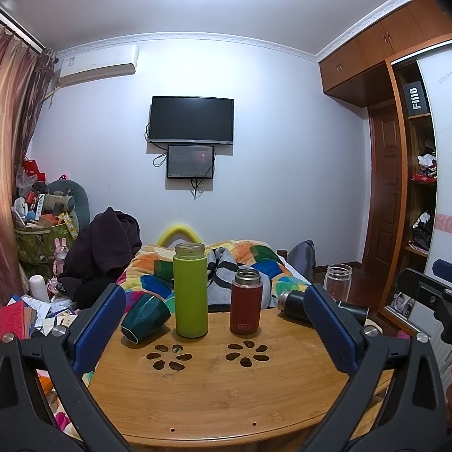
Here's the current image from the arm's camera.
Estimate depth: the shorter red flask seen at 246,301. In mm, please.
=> ~377 mm
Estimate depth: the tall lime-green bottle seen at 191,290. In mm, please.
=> ~364 mm
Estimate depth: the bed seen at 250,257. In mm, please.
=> ~1083 mm
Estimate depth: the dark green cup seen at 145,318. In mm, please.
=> ~345 mm
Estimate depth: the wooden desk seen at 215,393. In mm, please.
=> ~232 mm
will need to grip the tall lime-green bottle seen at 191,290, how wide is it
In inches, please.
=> ~2.4 in
